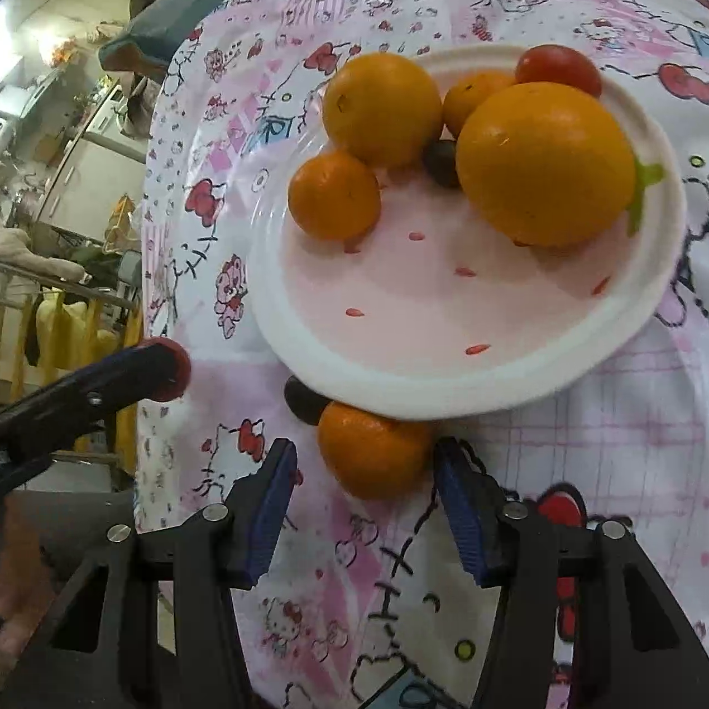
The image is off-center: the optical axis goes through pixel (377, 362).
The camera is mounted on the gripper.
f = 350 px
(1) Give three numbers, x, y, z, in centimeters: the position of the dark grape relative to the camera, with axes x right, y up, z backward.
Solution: (-2.6, -1.9, -14.5)
